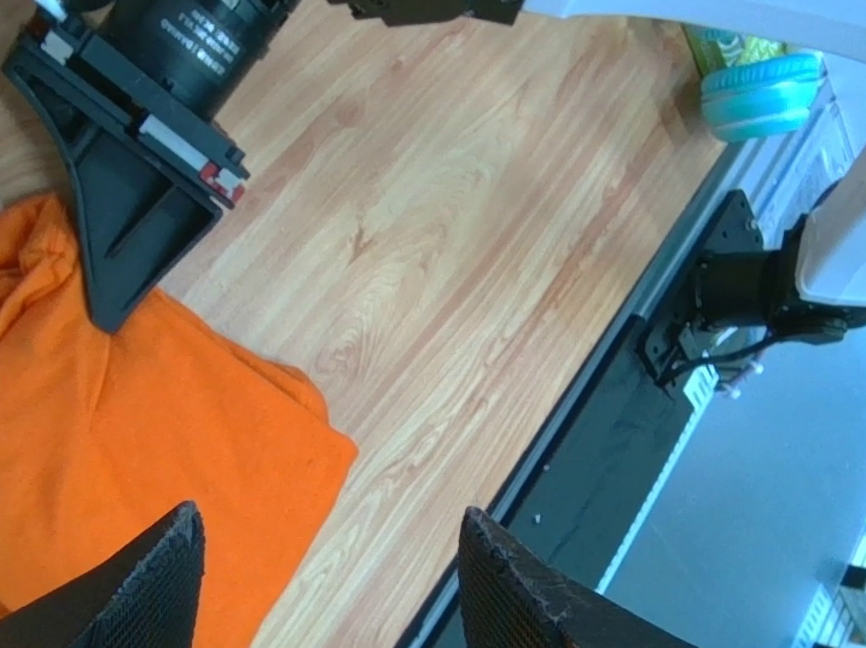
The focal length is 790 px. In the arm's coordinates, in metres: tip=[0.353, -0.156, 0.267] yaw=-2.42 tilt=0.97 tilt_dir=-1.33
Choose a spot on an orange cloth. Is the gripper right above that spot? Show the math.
Orange cloth: pixel (50, 427)
Spot straight below the gripper: (29, 441)
Gap right in the image: about 0.008 m
Gap up in the image: about 0.006 m
Image right, in the arm's axes = (cos(yaw), sin(yaw)) = (cos(-2.42), sin(-2.42)) = (-0.751, -0.661)
Image up, in the arm's axes = (-sin(yaw), cos(yaw)) = (0.661, -0.751)
Move = gap right * image right + gap up * image up = 0.008 * (-0.751, -0.661) + 0.006 * (0.661, -0.751) = (-0.002, -0.010) m
New position = tip + move = (0.353, -0.156) + (-0.002, -0.010) = (0.351, -0.166) m
Distance to move = sqrt((-0.002)^2 + (-0.010)^2) = 0.010 m
Lined up (within 0.02 m)? 0.010 < 0.02, so yes
